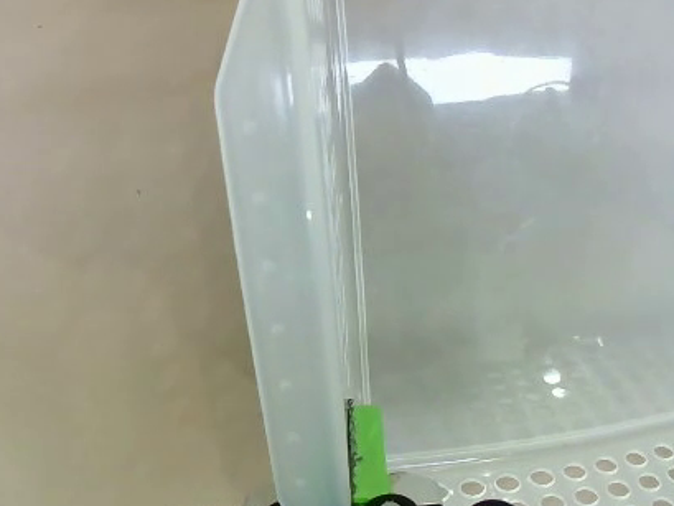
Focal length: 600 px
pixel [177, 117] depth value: 0.163 meters
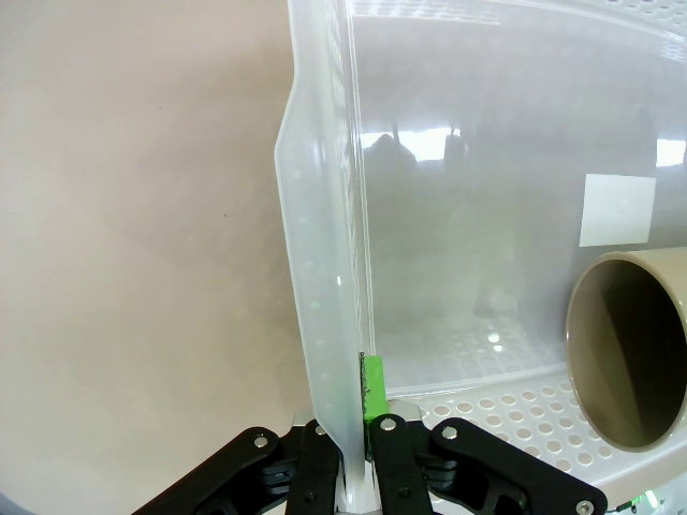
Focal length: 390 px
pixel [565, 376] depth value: 0.199 meters
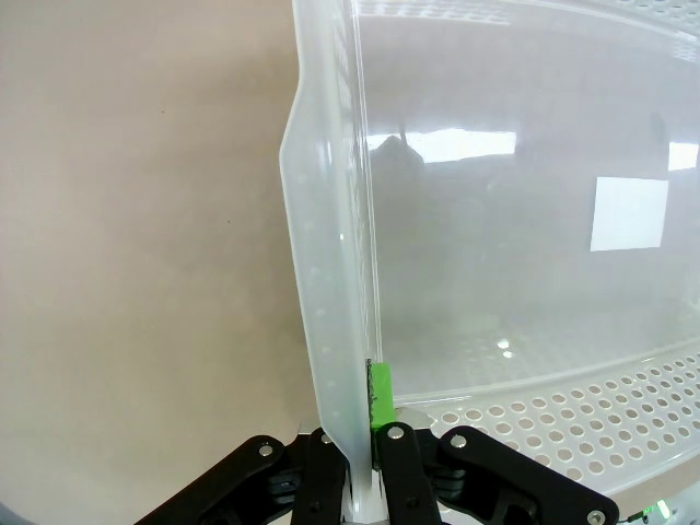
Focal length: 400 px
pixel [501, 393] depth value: 0.199 meters
